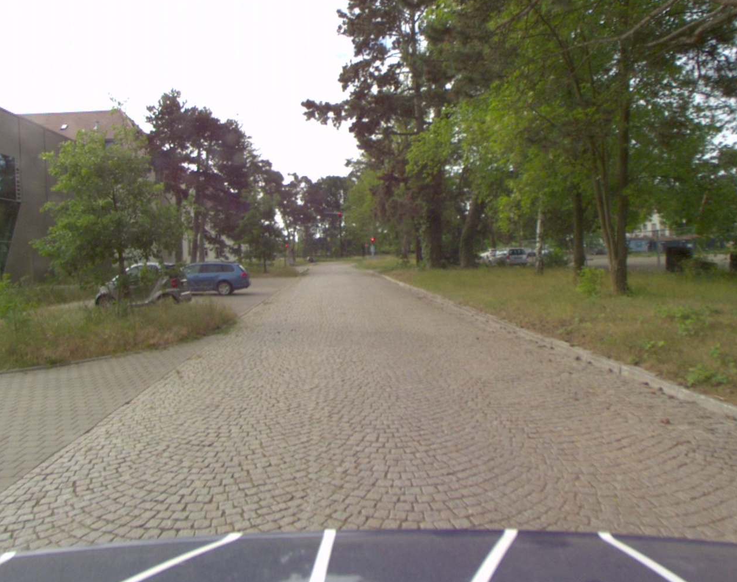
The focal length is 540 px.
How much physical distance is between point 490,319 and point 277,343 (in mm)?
4988

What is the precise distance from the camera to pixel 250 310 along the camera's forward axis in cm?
1744

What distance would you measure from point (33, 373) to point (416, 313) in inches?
371

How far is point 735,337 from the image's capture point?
7.78m

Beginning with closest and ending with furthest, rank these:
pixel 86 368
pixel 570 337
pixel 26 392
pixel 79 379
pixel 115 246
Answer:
1. pixel 26 392
2. pixel 79 379
3. pixel 86 368
4. pixel 570 337
5. pixel 115 246

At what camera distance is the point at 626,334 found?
8.39 metres

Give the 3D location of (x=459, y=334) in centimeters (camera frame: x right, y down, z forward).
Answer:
(177, 84, 1090)

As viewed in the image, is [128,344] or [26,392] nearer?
[26,392]

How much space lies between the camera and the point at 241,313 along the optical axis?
54.8 ft

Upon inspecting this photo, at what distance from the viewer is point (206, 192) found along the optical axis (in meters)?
51.7

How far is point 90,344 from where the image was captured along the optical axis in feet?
29.8

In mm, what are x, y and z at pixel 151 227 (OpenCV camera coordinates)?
(-5338, -1557, 12638)

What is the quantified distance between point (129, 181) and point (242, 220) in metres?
40.2

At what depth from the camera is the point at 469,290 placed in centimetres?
1794

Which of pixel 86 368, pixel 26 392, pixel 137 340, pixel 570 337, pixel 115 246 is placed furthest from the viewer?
pixel 115 246

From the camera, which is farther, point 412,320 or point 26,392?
point 412,320

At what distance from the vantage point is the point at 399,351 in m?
9.02

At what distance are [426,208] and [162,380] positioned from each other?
23.9 meters

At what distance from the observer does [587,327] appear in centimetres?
960

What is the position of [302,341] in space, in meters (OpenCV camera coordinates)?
(-1.35, 0.98, 10.49)

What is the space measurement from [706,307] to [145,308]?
12468 mm

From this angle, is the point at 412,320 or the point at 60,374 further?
the point at 412,320

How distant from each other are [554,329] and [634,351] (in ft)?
7.66
